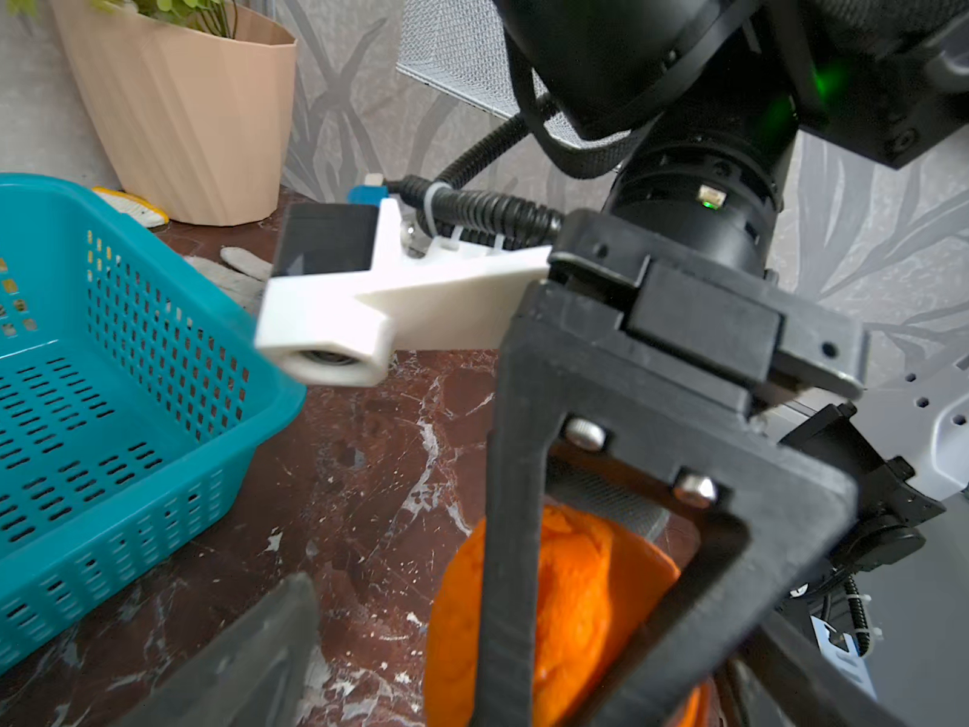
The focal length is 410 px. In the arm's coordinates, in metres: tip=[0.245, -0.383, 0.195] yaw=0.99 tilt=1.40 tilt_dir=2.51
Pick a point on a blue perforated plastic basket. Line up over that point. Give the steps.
Blue perforated plastic basket: at (107, 400)
Going straight down, the gripper lands at: (506, 592)
Gap right in the image ≈ -0.238 m
Gap up in the image ≈ 0.163 m
Image right, in the arm's axes = (cos(yaw), sin(yaw)) = (cos(0.99), sin(0.99)) = (0.549, 0.836)
Image up, in the arm's axes = (-sin(yaw), cos(yaw)) = (-0.836, 0.549)
Move = gap right × image right + gap up × image up = -0.238 × (0.549, 0.836) + 0.163 × (-0.836, 0.549) = (-0.267, -0.109) m
Goal = tip + move = (0.245, -0.383) + (-0.267, -0.109) = (-0.022, -0.492) m
Length of the move = √((-0.267)² + (-0.109)²) = 0.288 m
Lined up before moving (within 0.02 m)? 0.288 ≥ 0.02, so no
